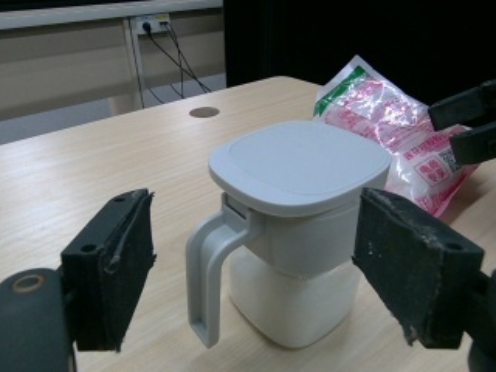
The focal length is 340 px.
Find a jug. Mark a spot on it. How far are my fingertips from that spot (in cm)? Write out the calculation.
Where the fingertips would meet: at (256, 208), depth ≈ 11.4 cm
Jug: at (290, 233), depth ≈ 15.3 cm
Ahead = object depth − fingertip depth = 15.3 − 11.4 = 3.9 cm
Right of the fingertips ≈ 1.9 cm
Down from the fingertips ≈ 1.4 cm
Distance = √(ahead² + right² + down²) = √(3.9² + 1.9² + 1.4²) = 4.6 cm
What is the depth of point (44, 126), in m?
1.623
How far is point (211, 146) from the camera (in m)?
0.446
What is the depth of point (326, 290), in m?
0.188
